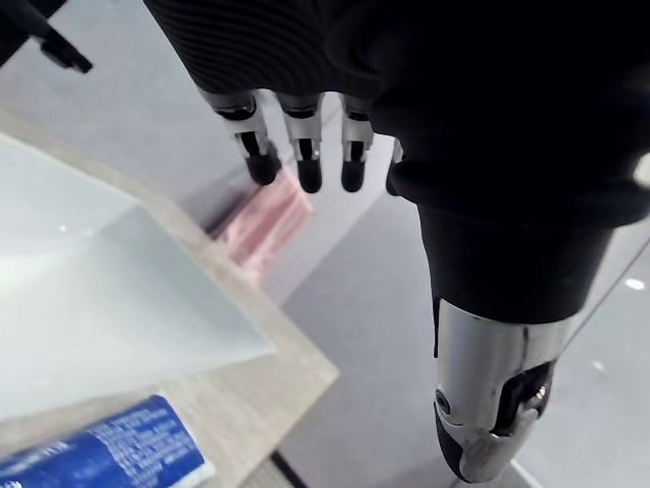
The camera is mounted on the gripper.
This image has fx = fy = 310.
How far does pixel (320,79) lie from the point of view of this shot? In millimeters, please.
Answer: about 87 millimeters
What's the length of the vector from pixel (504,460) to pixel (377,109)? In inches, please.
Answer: about 4.7 inches
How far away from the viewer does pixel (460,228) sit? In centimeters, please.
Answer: about 7.1 centimeters
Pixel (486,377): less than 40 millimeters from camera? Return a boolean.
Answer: false
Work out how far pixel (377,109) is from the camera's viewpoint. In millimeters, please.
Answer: about 67 millimeters
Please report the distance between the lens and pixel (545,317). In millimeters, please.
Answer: about 76 millimeters
